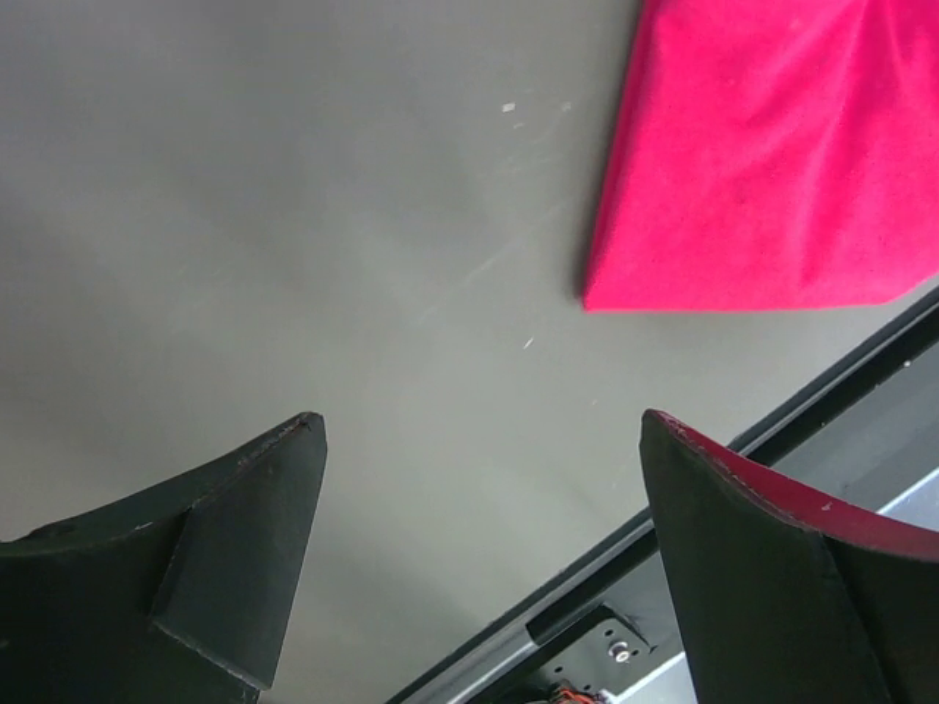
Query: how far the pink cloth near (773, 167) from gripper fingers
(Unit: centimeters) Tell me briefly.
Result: From the end effector fingertips to the pink cloth near (773, 167) it is 14.8 centimeters.
